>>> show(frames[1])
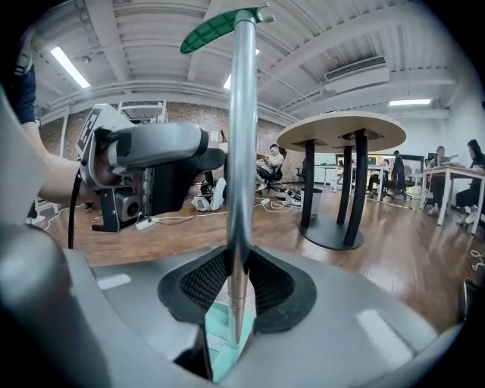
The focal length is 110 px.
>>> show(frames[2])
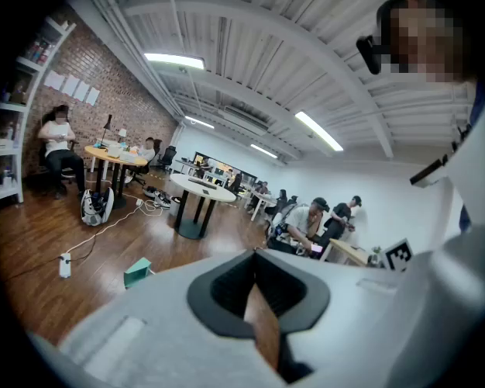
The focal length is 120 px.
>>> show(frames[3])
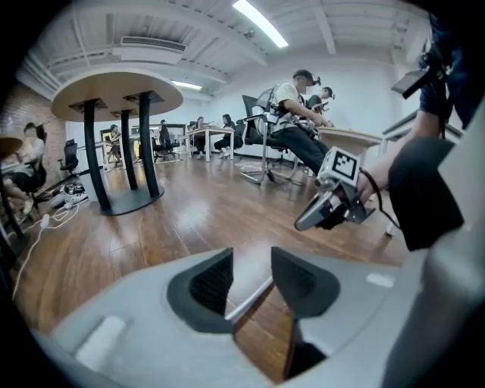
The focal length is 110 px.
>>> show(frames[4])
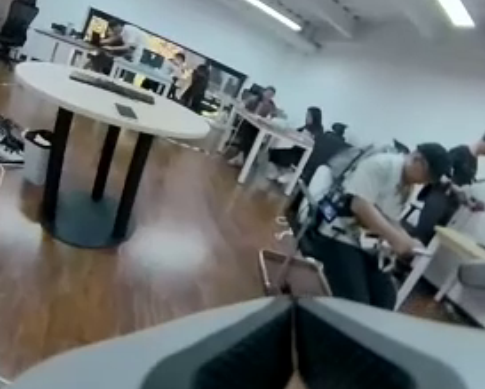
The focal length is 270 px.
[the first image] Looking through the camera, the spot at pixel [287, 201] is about 5.5 ft away.
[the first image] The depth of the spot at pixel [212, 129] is 9.2 ft.
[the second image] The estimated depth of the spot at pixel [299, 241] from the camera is 3.9 ft.
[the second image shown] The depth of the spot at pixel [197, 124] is 15.6 ft.
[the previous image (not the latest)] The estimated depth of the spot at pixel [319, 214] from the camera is 0.6 ft.
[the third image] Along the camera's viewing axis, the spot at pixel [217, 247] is 1.3 ft out.
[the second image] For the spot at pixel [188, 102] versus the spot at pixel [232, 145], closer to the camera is the spot at pixel [188, 102].
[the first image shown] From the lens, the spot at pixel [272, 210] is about 4.6 ft away.
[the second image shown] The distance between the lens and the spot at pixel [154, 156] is 7.7 ft.
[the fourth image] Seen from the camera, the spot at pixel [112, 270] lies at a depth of 4.0 ft.
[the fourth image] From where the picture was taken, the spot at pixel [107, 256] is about 4.3 ft away.
